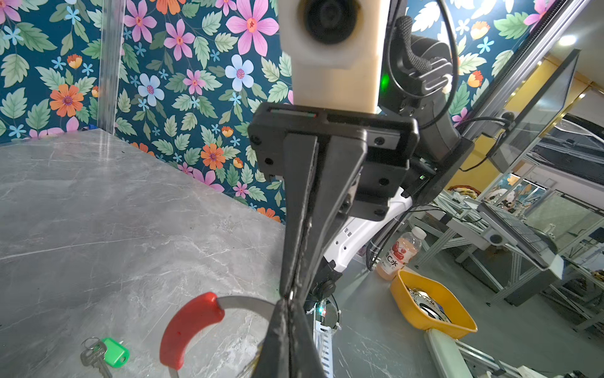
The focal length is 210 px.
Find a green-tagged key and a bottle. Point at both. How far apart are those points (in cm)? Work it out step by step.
Green-tagged key: at (116, 355), depth ≈ 29.5 cm
Bottle: at (405, 248), depth ≈ 67.7 cm
Difference in the image plane ≈ 61.7 cm
Depth difference = 67.7 − 29.5 = 38.2 cm
Distance = √(difference in the image plane² + depth difference²) = √(61.7² + 38.2²) = 72.6 cm
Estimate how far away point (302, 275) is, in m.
0.095
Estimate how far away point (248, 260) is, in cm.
53.6
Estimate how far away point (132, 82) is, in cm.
66.8
